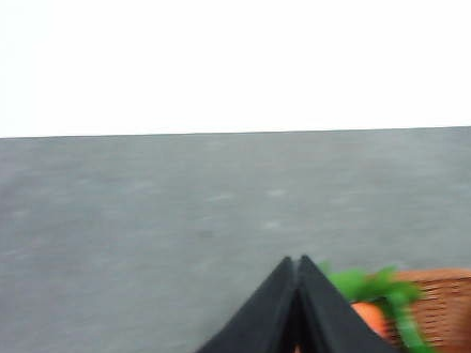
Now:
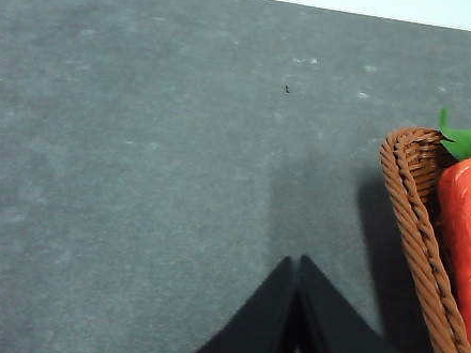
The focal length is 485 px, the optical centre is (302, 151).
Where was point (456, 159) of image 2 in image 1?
hidden
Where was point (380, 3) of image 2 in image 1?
[279, 121]
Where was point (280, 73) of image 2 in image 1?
[199, 217]
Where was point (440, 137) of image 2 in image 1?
hidden
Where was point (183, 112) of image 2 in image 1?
[117, 284]
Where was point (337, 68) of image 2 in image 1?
[248, 200]
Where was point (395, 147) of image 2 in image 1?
hidden
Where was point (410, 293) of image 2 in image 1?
out of view
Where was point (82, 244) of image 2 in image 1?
out of view
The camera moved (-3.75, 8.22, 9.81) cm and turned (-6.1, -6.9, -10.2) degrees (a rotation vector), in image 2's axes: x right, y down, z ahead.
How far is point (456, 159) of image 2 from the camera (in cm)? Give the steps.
Match in image 1: hidden, so can't triangulate
Depth ≈ 29.1 cm
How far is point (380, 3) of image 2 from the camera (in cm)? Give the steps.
Match in image 1: (279, 121)
Lens distortion: small
Without the rotation = (279, 121) rotated by (6.1, 6.9, 10.2) degrees = (348, 70)
Parallax in y = 70 - 3 = 67 px
Pixels from centre = 70 - 151 = -81 px
Depth = (focal length · move down - pixels from centre · move ahead) / parallax = (485 · 8.22 - (-81) · 9.81) / 67 = (3986.7 - (-794.61)) / 67 = 4781.31 / 67 = 71.4 cm
